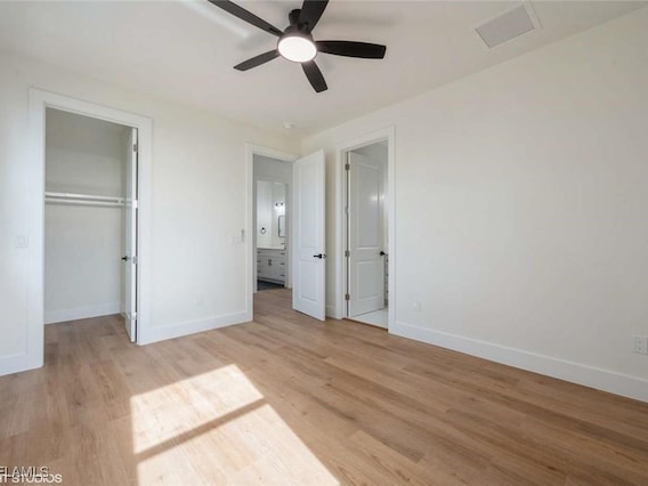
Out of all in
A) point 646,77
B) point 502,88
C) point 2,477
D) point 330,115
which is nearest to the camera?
point 2,477

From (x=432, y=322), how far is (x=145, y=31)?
365 cm

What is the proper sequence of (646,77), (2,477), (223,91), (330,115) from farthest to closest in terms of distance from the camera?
(330,115)
(223,91)
(646,77)
(2,477)

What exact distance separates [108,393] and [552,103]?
13.6ft

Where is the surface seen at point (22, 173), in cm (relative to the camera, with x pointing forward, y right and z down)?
(269, -258, -59)

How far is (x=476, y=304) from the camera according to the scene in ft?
9.43

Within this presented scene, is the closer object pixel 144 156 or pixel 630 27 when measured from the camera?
pixel 630 27

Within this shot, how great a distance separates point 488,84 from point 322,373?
3.03 metres

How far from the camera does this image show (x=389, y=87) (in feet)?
10.2

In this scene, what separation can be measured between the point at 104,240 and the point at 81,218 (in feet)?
1.35

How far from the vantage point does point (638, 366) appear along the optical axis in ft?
6.76

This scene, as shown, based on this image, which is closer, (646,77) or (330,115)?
(646,77)

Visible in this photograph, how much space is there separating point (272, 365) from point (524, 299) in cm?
231

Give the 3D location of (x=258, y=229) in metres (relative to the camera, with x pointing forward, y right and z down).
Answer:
(8.35, -1.78, -0.36)

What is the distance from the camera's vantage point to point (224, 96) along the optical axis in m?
3.38

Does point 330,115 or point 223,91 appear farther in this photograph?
point 330,115

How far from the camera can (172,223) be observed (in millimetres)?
3582

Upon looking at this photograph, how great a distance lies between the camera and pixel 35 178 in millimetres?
2733

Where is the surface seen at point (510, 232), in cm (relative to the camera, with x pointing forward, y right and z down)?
(265, 169, -10)

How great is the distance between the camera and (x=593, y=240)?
2232mm

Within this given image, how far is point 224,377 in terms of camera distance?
2539 millimetres

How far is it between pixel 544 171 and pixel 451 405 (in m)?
2.02

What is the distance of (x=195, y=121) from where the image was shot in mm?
3736
